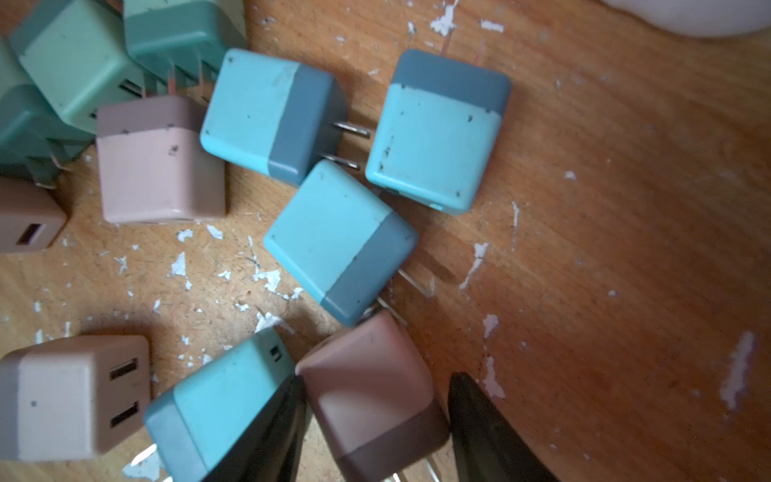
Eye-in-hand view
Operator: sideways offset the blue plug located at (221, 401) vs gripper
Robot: 5.9 cm to the left
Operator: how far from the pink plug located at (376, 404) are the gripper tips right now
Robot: 1.3 cm
